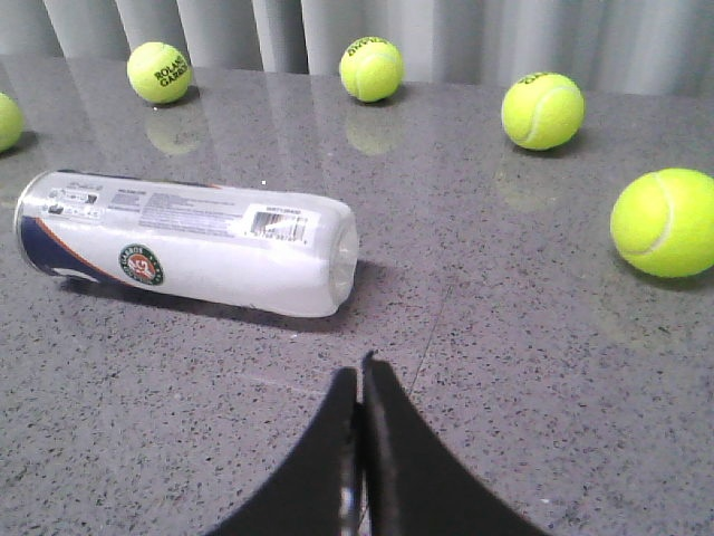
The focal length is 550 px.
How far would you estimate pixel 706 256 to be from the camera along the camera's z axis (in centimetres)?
31.7

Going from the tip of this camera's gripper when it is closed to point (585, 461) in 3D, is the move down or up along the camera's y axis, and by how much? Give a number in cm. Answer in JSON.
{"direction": "down", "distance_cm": 6.3}

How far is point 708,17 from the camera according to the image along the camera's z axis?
1.768 feet

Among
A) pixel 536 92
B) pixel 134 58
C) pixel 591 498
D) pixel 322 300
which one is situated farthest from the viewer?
pixel 134 58

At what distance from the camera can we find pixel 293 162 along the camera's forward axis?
0.507 metres

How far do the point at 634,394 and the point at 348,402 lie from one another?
0.787ft

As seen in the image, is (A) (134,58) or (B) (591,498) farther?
(A) (134,58)

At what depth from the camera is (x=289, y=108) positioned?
0.608m

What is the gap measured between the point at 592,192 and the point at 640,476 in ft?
0.800

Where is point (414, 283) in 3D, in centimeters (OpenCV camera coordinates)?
(4.0, 1.8, 36.2)

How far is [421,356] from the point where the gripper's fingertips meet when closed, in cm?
19.9

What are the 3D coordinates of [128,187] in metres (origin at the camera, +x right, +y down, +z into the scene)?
(-0.138, -0.042, 0.338)

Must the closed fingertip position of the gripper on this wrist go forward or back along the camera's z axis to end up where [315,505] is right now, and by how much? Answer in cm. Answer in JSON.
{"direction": "back", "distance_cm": 5.0}

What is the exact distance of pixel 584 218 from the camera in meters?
0.406

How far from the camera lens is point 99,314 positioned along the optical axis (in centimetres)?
35.8

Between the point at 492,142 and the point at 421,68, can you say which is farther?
the point at 421,68

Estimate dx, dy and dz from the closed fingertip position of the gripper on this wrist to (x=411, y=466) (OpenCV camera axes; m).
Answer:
(0.005, -0.003, -0.041)

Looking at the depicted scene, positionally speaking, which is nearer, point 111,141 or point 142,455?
point 142,455

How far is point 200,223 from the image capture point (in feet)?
1.034

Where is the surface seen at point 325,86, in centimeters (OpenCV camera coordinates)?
(-3.4, -20.0, 65.4)

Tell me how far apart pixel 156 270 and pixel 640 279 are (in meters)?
0.298

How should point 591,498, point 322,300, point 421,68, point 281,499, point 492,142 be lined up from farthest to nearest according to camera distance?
point 421,68
point 492,142
point 322,300
point 591,498
point 281,499

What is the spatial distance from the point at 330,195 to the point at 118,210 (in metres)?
0.176

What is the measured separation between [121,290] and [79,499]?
15.3cm

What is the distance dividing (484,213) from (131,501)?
29.9cm

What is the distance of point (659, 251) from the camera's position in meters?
0.321

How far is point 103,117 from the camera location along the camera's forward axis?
2.032 ft
